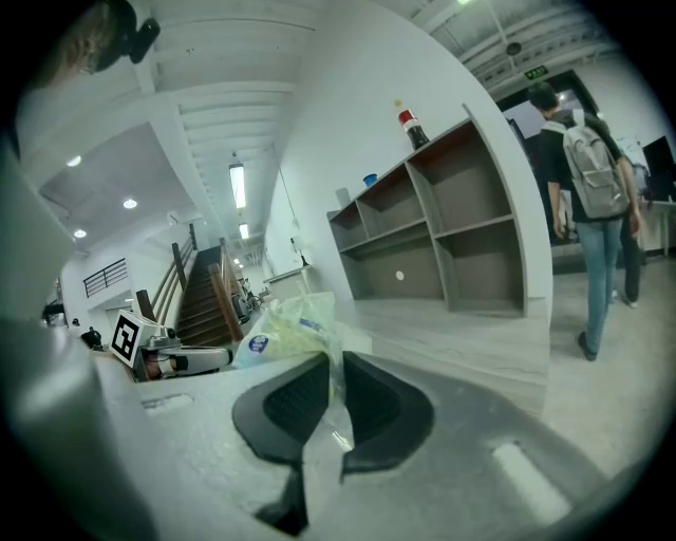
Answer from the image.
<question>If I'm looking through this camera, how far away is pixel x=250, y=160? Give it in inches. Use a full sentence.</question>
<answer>Seen from the camera, pixel x=250, y=160 lies at a depth of 79.0 inches.</answer>
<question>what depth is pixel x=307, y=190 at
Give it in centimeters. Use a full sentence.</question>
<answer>Looking through the camera, pixel x=307, y=190 is about 141.0 centimeters away.</answer>
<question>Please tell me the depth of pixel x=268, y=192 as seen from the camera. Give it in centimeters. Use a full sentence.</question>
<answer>The z-distance from the camera to pixel x=268, y=192 is 265.6 centimeters.</answer>
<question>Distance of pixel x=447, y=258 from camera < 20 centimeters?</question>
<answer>No</answer>
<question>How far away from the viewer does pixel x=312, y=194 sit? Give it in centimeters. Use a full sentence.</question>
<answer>Pixel x=312, y=194 lies at roughly 136.7 centimeters from the camera.</answer>
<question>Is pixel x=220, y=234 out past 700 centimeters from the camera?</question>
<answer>No</answer>
